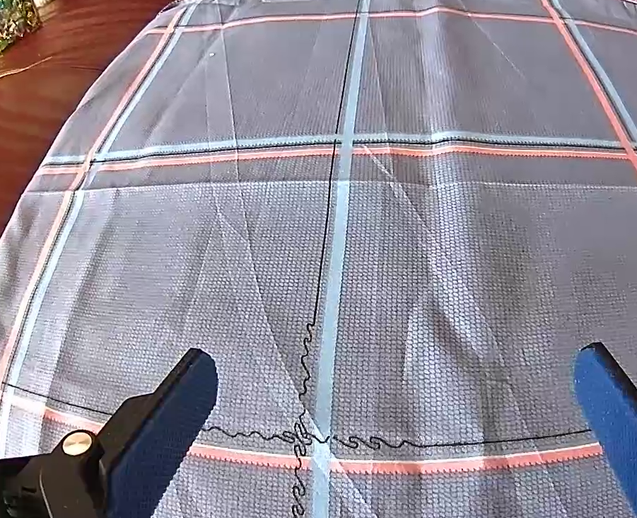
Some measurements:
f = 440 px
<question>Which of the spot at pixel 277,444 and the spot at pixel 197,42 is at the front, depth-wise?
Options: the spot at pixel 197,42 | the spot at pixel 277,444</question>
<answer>the spot at pixel 277,444</answer>
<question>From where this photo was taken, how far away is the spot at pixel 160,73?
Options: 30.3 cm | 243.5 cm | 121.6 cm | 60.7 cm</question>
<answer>30.3 cm</answer>
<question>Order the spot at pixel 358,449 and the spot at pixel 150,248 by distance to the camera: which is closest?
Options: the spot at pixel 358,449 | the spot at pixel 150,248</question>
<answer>the spot at pixel 358,449</answer>
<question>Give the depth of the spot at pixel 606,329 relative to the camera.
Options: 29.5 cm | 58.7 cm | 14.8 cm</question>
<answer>14.8 cm</answer>
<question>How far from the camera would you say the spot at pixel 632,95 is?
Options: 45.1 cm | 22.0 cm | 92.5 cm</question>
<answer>22.0 cm</answer>
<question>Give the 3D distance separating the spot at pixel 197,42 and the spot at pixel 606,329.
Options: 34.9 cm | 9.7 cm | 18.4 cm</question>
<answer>34.9 cm</answer>
